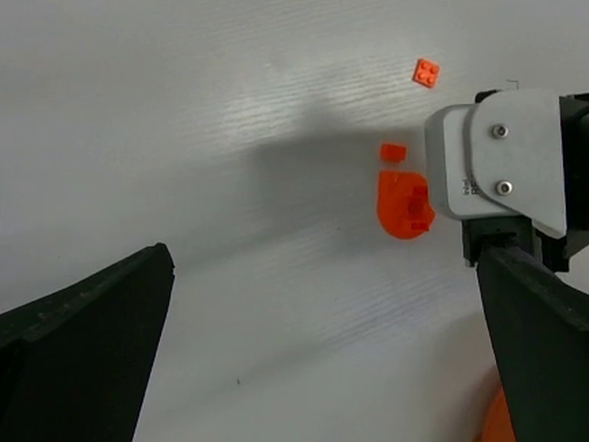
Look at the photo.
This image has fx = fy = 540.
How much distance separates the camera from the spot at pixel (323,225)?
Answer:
0.359m.
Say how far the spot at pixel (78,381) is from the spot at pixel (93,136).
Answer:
0.235m.
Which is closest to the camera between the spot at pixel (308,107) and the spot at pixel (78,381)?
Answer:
The spot at pixel (78,381).
